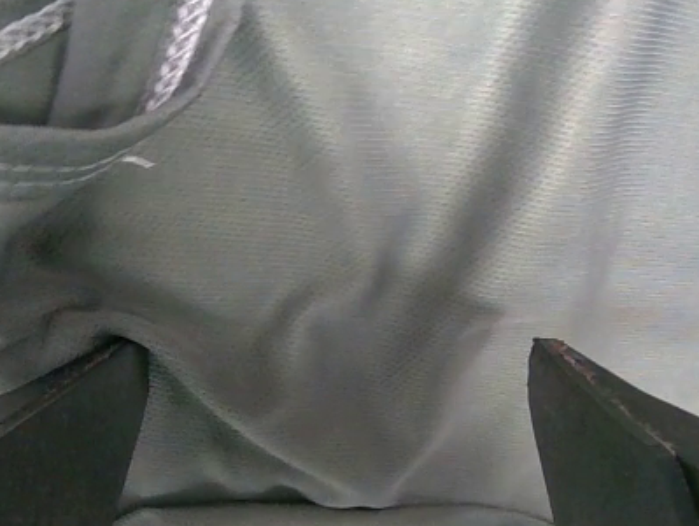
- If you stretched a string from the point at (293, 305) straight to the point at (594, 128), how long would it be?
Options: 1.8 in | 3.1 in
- 3.1 in
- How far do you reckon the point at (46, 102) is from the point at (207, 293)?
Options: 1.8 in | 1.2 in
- 1.8 in
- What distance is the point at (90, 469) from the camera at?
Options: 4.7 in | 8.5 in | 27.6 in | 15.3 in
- 4.7 in
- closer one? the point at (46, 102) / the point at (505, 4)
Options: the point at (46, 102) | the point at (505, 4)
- the point at (46, 102)
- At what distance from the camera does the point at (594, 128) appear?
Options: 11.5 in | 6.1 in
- 6.1 in
